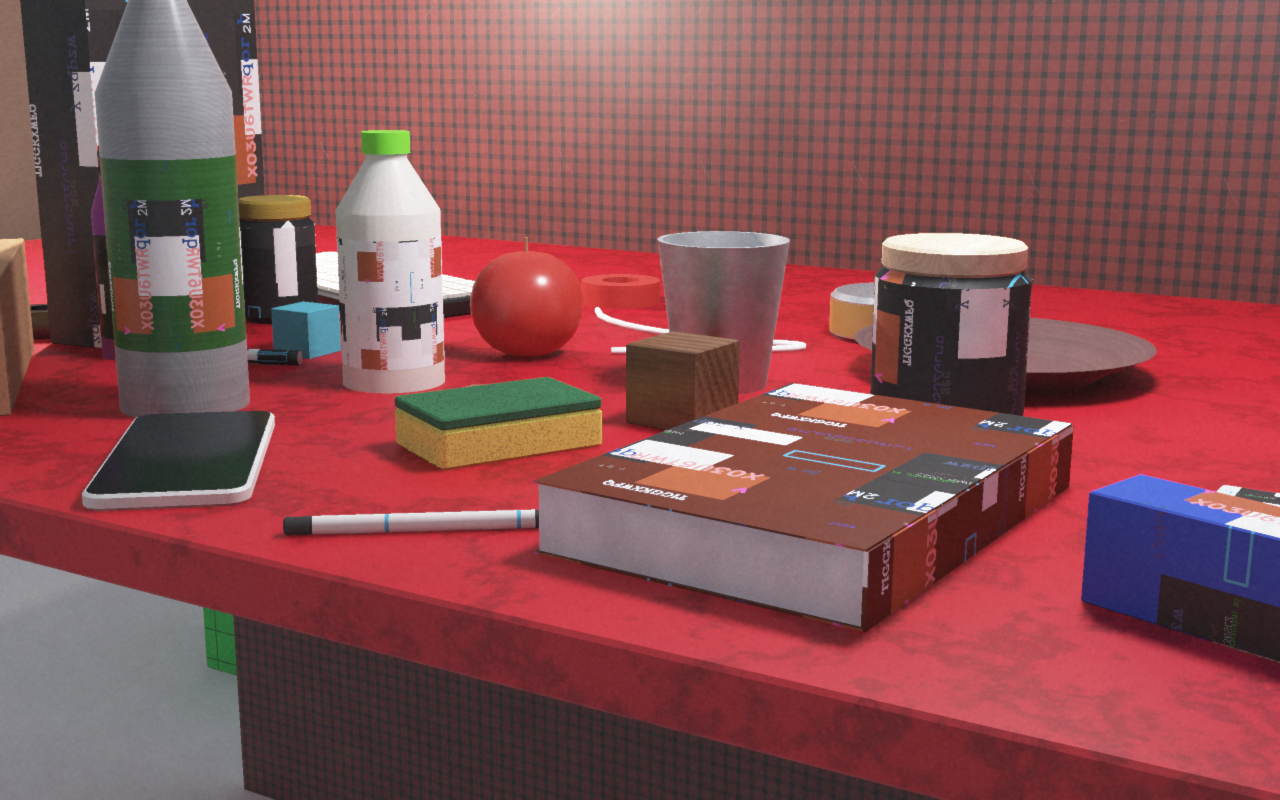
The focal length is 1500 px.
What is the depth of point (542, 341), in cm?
102.7
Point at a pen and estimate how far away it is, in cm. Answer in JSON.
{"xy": [410, 522], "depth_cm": 67.3}
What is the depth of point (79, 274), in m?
1.069
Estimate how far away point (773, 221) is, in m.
1.497
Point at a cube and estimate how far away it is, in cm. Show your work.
Position in the image: (680, 378)
Endpoints: (626, 380), (738, 380)
Apparent size = 738 - 626 = 112 px
Actual size: about 6.5 cm
Depth = focal length * actual size / apparent size = 1500 * 6.5 / 112 = 87.1 cm
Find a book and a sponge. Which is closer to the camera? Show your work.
Book: pixel (807, 500), depth: about 61.6 cm
Sponge: pixel (497, 422), depth: about 78.3 cm
Comparison: 61.6 < 78.3
Closer to the camera: book
